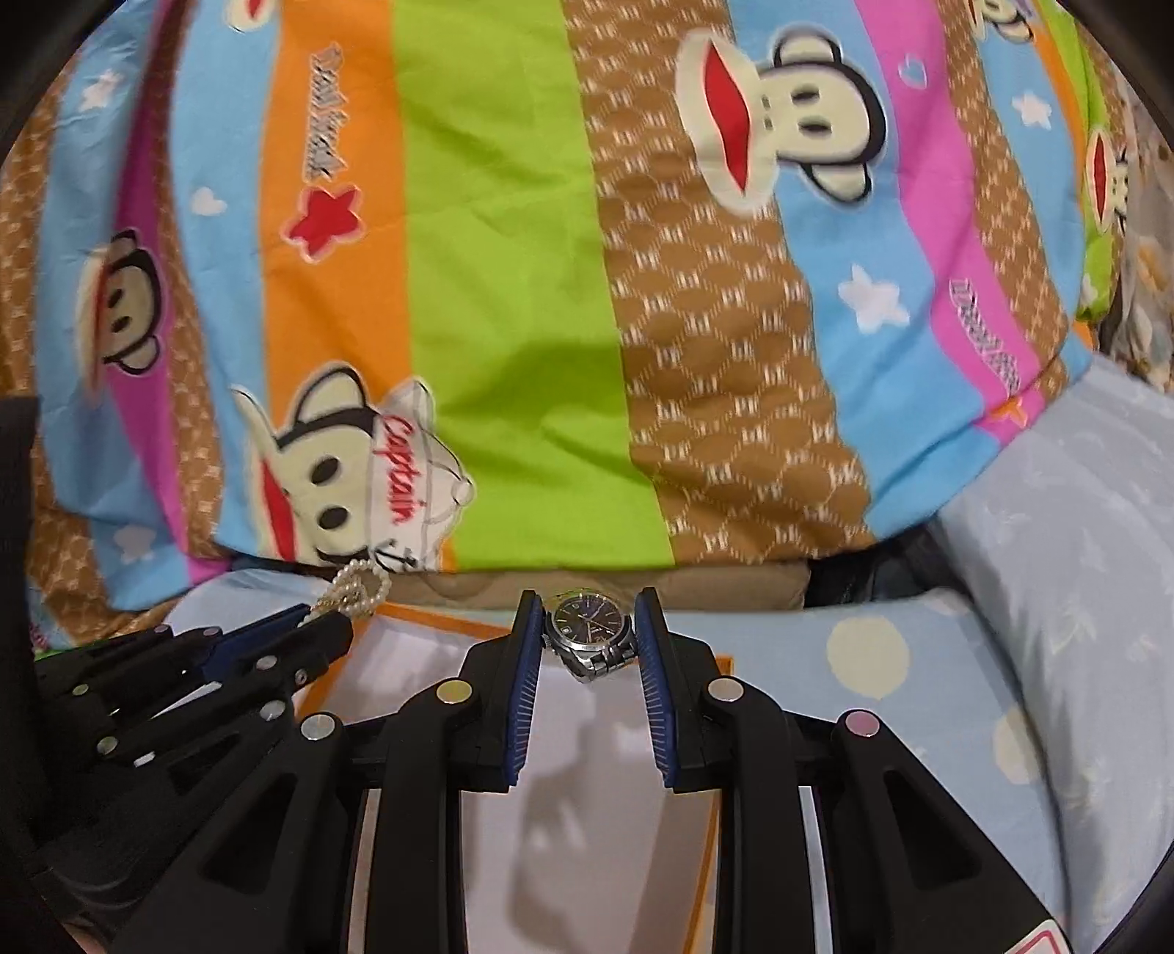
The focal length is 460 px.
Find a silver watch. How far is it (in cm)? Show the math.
Location: (588, 630)
Edge pixels: (560, 658), (619, 606)
Span in pixels = sqrt((619 - 560)**2 + (658 - 606)**2) = 79 px
Physical span ~ 2.2 cm
Distance from the camera = focal length * physical span / span in pixels = 460 * 2.2 / 79 = 12.8 cm
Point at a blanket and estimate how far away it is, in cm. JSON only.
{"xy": [446, 286], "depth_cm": 29.2}
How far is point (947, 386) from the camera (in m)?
0.260
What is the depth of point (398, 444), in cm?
32.7
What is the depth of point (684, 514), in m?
0.311
